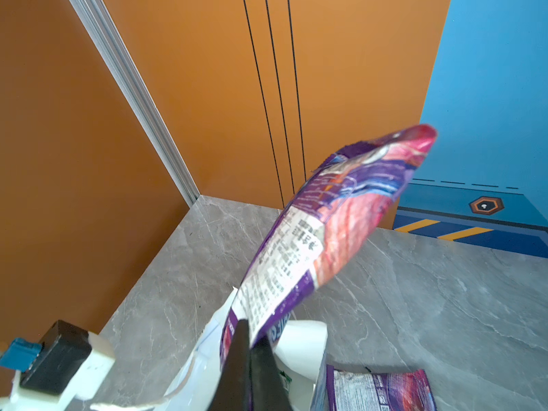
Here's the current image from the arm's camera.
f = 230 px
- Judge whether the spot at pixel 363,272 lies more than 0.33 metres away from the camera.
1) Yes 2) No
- 1
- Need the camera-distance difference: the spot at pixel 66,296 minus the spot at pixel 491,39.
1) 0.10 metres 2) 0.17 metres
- 2
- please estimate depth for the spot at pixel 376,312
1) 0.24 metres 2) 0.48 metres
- 2
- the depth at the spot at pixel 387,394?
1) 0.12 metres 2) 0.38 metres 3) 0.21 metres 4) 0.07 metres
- 2
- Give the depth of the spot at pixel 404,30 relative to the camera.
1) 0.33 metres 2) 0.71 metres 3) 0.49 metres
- 1
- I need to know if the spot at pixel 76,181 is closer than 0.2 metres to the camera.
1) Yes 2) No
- 2
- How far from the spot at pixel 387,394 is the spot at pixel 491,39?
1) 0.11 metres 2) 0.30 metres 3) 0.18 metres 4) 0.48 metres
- 4
